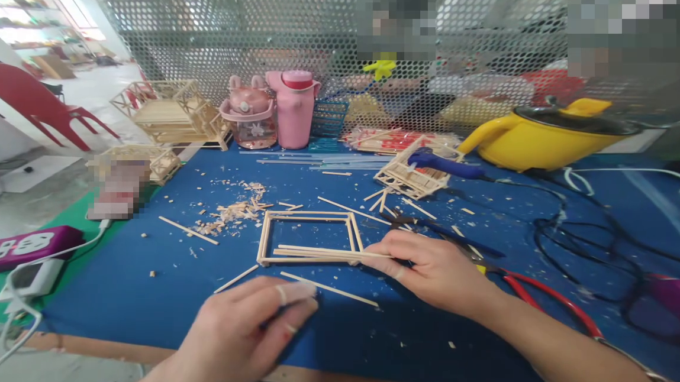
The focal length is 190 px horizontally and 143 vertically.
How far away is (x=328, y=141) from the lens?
1.638ft

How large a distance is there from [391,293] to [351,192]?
0.213 m

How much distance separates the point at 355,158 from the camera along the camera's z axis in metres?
0.480

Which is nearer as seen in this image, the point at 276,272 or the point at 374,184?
the point at 276,272

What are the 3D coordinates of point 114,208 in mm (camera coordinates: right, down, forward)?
(-374, 40, 221)

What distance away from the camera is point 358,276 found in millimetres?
260

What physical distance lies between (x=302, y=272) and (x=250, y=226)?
11.9cm

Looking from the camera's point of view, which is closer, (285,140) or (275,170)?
(275,170)

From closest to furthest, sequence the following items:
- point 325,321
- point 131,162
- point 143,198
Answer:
1. point 325,321
2. point 143,198
3. point 131,162

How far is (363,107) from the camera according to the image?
57.2cm

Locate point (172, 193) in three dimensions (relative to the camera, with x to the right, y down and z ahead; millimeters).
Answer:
(-318, 7, 284)

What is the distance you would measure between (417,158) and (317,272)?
305 millimetres

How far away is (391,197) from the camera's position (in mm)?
394

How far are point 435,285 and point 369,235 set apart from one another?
0.397 feet

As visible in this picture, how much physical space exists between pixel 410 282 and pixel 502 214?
0.996ft

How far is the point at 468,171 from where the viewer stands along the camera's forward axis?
0.365 meters

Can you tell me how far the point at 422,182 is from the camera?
0.390 m

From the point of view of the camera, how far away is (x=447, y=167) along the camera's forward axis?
0.371m

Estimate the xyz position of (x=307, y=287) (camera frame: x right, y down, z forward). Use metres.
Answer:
(-0.028, 0.109, 0.155)

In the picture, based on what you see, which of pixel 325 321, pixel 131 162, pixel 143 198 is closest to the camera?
pixel 325 321

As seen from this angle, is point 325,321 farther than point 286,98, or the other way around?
point 286,98

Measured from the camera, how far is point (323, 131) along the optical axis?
1.706ft

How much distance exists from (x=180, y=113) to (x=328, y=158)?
0.378 metres
